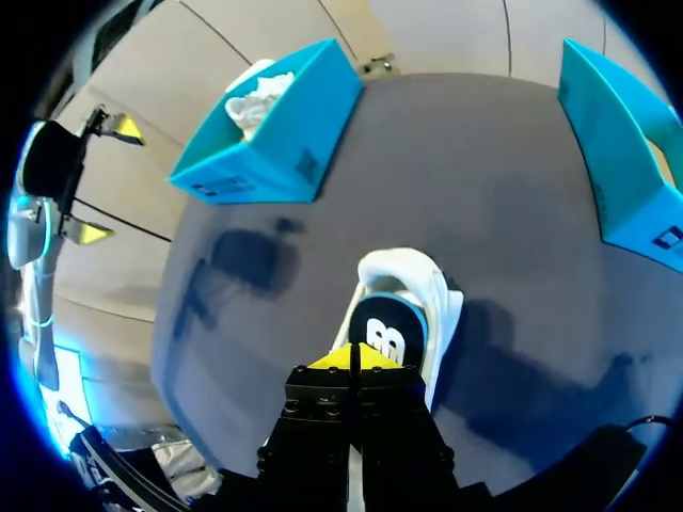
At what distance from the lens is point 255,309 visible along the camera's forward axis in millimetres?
317

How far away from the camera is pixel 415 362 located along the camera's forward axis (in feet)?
0.427

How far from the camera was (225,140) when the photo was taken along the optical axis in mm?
466

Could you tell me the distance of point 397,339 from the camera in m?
0.139

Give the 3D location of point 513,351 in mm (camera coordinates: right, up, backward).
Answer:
(159, -90, -174)

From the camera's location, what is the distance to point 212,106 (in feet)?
3.550

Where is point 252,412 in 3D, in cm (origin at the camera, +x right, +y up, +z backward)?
(-16.8, -24.1, -27.3)

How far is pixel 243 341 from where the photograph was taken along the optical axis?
31.2 cm

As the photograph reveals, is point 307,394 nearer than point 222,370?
Yes

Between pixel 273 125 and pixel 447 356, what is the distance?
12.71 inches

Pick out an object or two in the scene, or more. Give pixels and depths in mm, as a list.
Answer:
- dark insole [385, 324]: 140 mm

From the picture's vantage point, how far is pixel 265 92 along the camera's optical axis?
0.338 meters

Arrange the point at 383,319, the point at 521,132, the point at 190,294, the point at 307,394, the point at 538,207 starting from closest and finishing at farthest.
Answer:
the point at 307,394
the point at 383,319
the point at 538,207
the point at 521,132
the point at 190,294

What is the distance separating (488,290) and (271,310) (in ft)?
0.920

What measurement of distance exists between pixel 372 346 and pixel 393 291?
4.5 centimetres

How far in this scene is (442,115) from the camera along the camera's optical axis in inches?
10.96

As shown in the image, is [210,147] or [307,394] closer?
[307,394]

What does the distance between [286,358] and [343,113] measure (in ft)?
1.329
